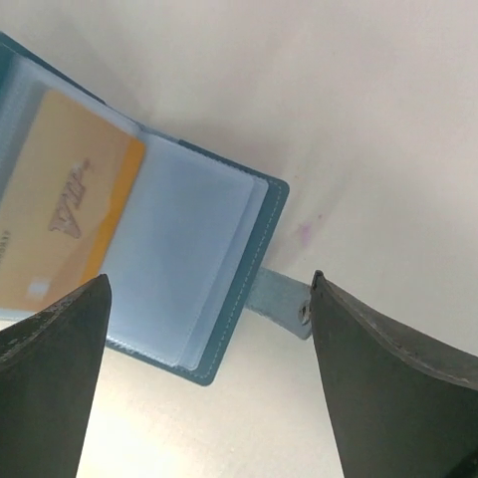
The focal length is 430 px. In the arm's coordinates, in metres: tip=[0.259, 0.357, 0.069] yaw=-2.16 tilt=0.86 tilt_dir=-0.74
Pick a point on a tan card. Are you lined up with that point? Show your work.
Tan card: pixel (65, 198)
Spot straight below the gripper: (188, 268)
Offset right in the picture ≈ -0.052 m
Offset up in the picture ≈ 0.031 m
Picture right, in the arm's axes = (cos(yaw), sin(yaw)) = (cos(-2.16), sin(-2.16)) = (-0.556, -0.831)
Picture up, in the arm's axes = (-sin(yaw), cos(yaw)) = (0.831, -0.556)
Move = offset right * picture right + offset up * picture up = -0.052 * (-0.556, -0.831) + 0.031 * (0.831, -0.556) = (0.055, 0.026) m
Goal = tip + move = (0.259, 0.357) + (0.055, 0.026) = (0.314, 0.383) m
Length of the move = sqrt(0.055^2 + 0.026^2) = 0.061 m
Lined up (within 0.02 m)? 0.061 >= 0.02, so no
